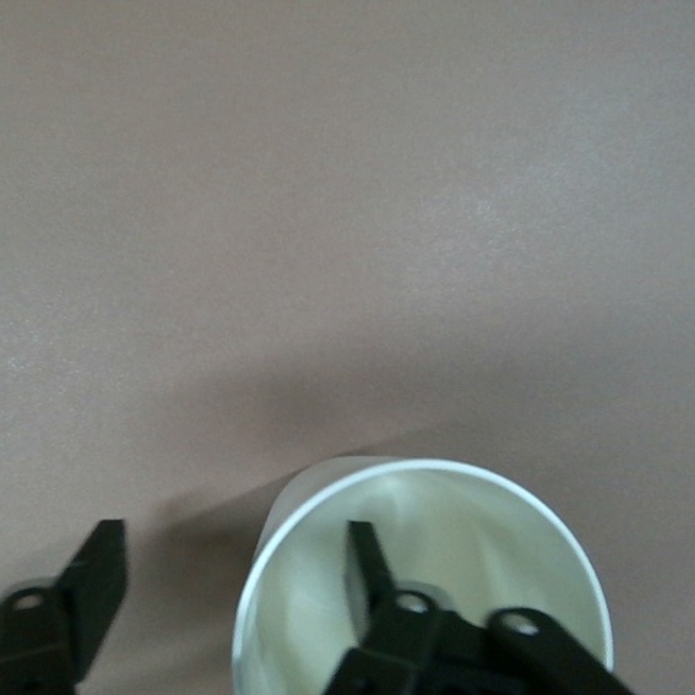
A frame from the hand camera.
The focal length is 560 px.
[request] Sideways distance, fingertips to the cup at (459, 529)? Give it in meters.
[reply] Right 0.070 m.
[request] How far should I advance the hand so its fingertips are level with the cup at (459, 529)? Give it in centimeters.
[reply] Approximately 1.2 cm.
